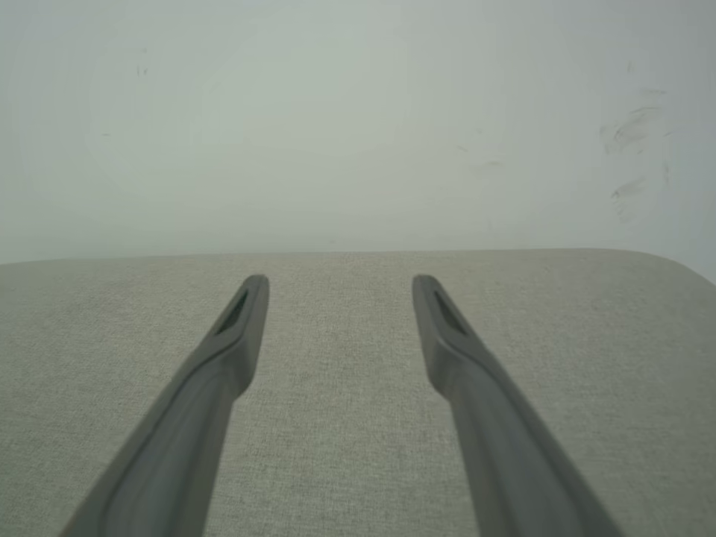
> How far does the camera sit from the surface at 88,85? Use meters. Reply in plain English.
Measured from the camera, the surface at 88,85 is 0.558m away.
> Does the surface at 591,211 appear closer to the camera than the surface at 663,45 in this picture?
nope
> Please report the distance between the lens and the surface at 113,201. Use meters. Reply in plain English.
The range from the camera to the surface at 113,201 is 0.658m.
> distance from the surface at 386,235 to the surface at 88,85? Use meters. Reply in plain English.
The direct distance between the surface at 386,235 and the surface at 88,85 works out to 0.558m.
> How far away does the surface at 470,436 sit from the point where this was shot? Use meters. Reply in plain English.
Relative to the camera, the surface at 470,436 sits at a depth of 0.072m.
